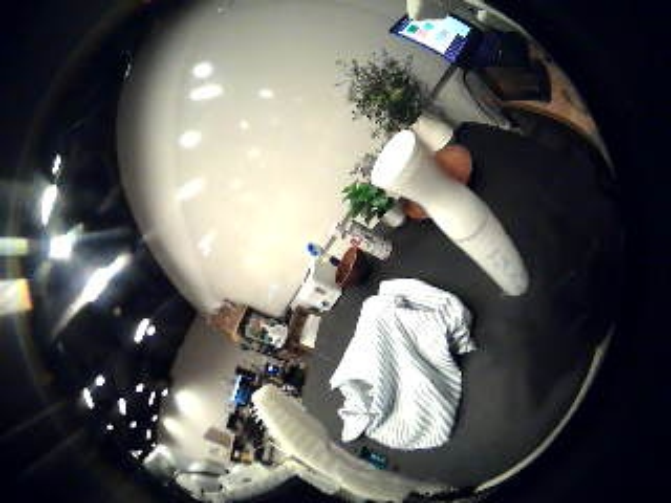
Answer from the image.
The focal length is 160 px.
(1) Straight-line distance, the spot at pixel (464, 244) to the spot at pixel (441, 327) in millimeters?
Solution: 130
(2) what depth is the spot at pixel (441, 327) at
[millimeters]
Solution: 183
(3) Does the spot at pixel (378, 380) or the spot at pixel (286, 149) sit farther from the camera?
Solution: spot at pixel (286, 149)
(4) the camera and the spot at pixel (464, 244) less than 200 mm apart? Return a boolean.
Solution: true
(5) Looking at this photo, what's the depth of the spot at pixel (399, 315) in millimeters?
Solution: 263
(6) If you measured straight from the spot at pixel (378, 380) to the spot at pixel (399, 315) with a ruler, what would you get in millimeters?
Solution: 142
(7) What depth would a depth sensor at the camera report for the spot at pixel (386, 172) in millimeters?
Solution: 106
